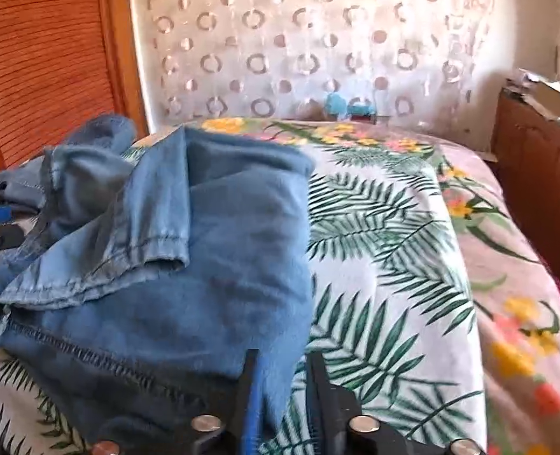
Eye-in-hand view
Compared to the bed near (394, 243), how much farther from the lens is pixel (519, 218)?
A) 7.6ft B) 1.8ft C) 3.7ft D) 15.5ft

C) 3.7ft

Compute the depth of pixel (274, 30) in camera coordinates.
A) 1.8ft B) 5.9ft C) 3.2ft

B) 5.9ft

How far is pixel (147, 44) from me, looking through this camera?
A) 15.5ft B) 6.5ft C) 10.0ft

B) 6.5ft

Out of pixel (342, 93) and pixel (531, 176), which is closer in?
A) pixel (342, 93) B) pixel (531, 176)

B) pixel (531, 176)

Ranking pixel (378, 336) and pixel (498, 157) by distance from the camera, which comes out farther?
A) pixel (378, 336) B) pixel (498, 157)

B) pixel (498, 157)

